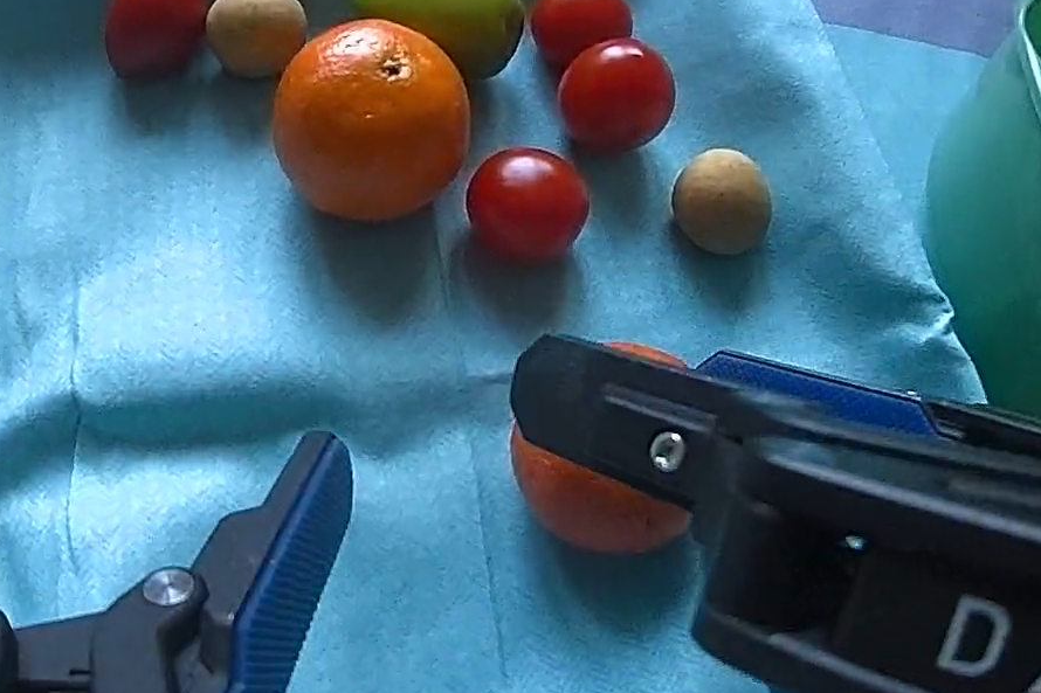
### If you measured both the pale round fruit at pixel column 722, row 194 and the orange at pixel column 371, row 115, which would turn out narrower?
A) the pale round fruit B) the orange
A

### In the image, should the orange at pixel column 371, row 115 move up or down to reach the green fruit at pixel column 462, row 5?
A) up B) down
A

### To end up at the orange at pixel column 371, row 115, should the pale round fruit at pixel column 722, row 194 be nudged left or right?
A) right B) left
B

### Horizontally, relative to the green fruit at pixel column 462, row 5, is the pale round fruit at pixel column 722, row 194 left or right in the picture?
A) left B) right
B

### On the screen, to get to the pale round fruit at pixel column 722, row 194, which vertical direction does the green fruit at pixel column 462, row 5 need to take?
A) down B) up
A

